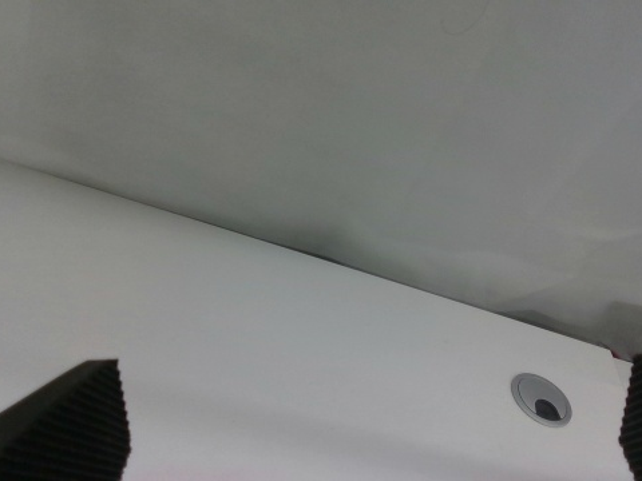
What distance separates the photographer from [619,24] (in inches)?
18.58

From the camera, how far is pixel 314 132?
0.54m

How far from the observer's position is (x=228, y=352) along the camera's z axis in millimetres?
470

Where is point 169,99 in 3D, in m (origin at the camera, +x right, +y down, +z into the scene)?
(-0.131, -0.122, 0.528)

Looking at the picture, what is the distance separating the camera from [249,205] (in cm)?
59.4

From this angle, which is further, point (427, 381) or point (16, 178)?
point (16, 178)

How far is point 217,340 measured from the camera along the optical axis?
47.7cm

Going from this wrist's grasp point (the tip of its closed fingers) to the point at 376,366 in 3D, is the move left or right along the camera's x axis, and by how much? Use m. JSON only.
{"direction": "right", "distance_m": 0.036}

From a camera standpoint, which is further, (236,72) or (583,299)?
(583,299)

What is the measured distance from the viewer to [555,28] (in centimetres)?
47.4

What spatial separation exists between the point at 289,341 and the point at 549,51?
1.039 ft

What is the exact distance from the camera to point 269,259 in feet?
1.91

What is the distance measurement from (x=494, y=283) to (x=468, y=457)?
0.769 feet

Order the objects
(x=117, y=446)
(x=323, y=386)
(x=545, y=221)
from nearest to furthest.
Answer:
(x=117, y=446) → (x=323, y=386) → (x=545, y=221)

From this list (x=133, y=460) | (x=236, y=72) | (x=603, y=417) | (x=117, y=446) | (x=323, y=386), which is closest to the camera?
(x=117, y=446)

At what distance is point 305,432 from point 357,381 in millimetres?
74

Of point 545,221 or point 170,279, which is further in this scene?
point 545,221

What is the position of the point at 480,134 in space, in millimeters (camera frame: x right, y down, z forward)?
(142, -95, 534)

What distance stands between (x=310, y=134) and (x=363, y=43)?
0.308 ft

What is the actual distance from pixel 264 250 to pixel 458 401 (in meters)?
0.23

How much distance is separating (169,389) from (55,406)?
33.9cm

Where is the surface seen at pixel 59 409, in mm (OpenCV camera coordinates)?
(-43, 28, 101)

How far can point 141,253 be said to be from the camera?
1.735ft

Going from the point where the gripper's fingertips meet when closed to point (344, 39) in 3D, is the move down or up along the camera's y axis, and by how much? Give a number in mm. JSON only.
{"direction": "up", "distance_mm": 195}

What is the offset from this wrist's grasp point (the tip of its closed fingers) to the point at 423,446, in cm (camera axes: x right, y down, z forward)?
(6.5, 12.2, 33.2)

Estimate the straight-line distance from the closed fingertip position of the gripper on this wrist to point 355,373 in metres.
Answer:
0.38

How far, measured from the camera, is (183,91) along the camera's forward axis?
0.52 meters
